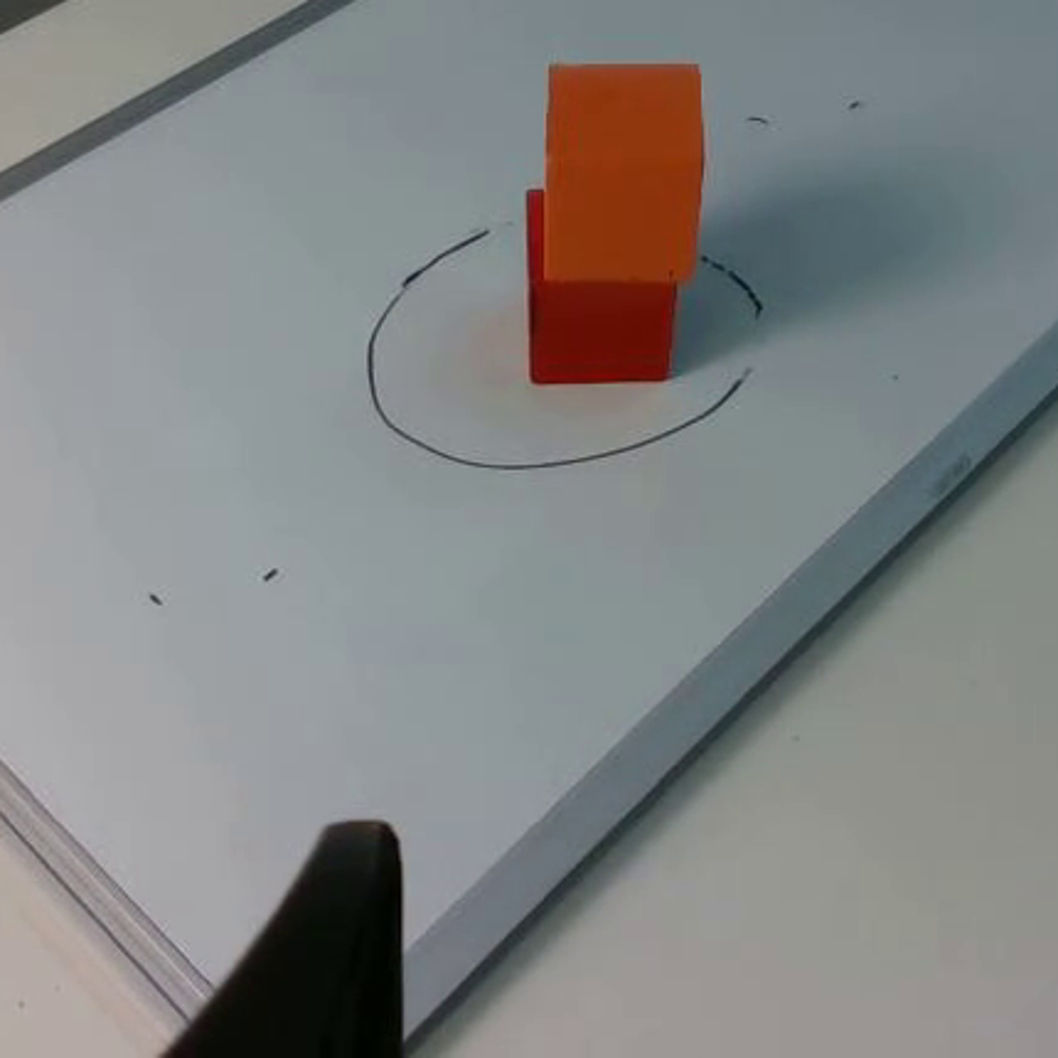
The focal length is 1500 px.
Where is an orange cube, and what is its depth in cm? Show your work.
Position in the image: (626, 129)
Opposite edges: (622, 280), (626, 64)
Size in pixels = sqrt((626 - 622)^2 + (280 - 64)^2) = 216 px
True size: about 6.8 cm
Depth = focal length * true size / size in pixels = 1500 * 6.8 / 216 = 47.2 cm
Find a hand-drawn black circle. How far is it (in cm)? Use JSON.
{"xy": [729, 392], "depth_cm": 52.8}
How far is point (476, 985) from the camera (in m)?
0.399
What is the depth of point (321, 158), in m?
0.634
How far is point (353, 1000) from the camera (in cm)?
8.4
